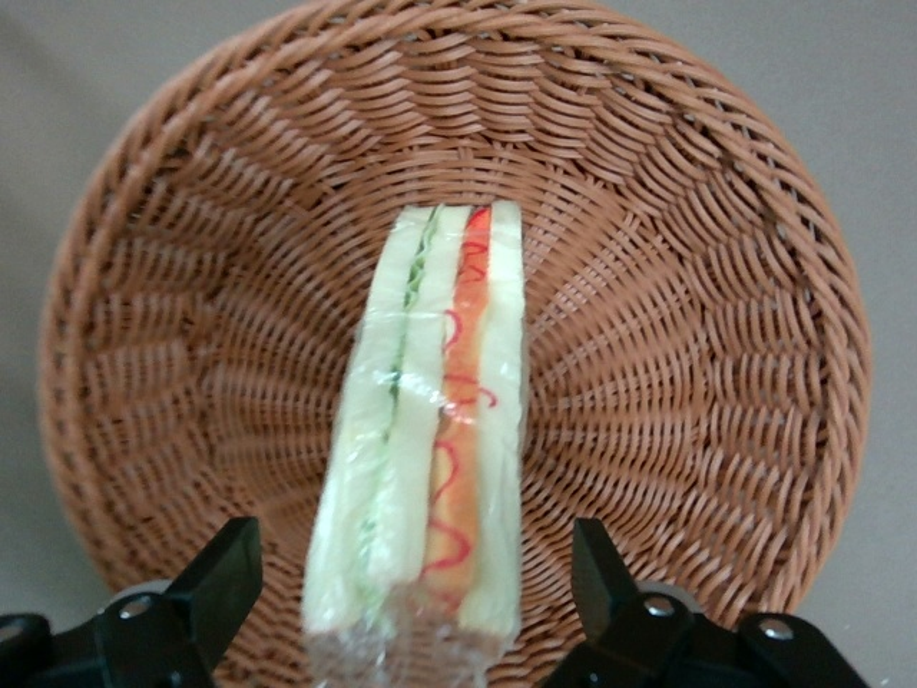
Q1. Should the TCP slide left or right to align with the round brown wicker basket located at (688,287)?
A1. Right, judging by the image.

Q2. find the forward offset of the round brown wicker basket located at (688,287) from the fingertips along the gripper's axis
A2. The round brown wicker basket located at (688,287): 2.8 in.

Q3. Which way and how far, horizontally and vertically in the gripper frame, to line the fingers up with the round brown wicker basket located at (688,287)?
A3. To line the gripper up with the round brown wicker basket located at (688,287) in its own frame, it should move 4.1 in right and 2.6 in up.

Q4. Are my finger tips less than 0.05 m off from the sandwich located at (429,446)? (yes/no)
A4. Yes.

